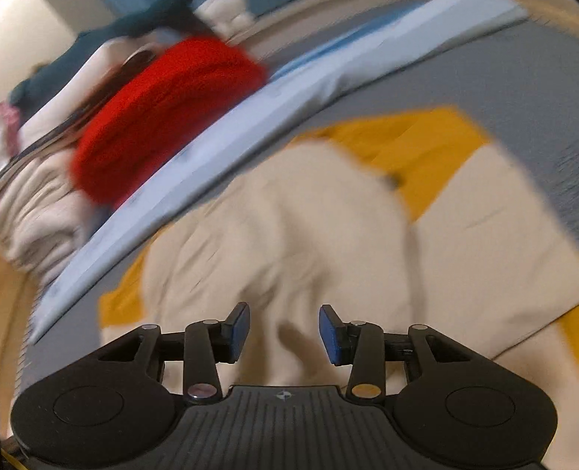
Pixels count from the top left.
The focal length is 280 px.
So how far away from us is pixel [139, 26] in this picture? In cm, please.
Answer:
58.7
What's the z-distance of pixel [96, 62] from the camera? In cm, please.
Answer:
54.2
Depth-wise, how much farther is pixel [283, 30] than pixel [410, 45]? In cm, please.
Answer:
47.5
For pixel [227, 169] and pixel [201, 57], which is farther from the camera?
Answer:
pixel [201, 57]
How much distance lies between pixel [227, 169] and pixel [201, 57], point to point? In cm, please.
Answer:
40.3
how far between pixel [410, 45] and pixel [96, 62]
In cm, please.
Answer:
82.0
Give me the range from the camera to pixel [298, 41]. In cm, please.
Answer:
97.3
